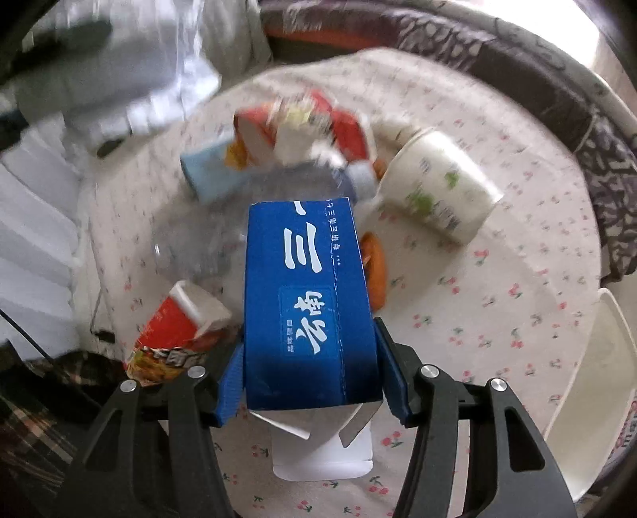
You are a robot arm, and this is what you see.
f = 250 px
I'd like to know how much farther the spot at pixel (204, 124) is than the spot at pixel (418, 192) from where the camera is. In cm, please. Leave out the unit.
14.3

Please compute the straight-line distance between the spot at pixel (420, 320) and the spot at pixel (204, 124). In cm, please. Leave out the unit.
37.6

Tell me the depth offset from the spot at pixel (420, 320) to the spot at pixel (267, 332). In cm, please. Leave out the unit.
-6.5

